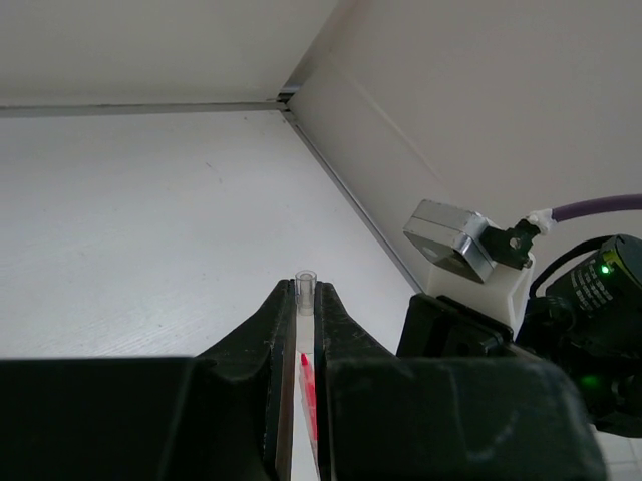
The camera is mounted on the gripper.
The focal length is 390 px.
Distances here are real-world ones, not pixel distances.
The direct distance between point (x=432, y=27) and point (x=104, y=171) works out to 0.60m.
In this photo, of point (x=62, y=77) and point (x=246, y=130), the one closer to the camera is point (x=62, y=77).
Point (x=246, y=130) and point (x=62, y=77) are 0.31m apart.
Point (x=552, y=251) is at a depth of 0.69m.
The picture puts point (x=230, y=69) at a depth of 0.71m.
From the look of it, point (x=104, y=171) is 0.53m from the camera.
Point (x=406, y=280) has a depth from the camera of 0.79m.
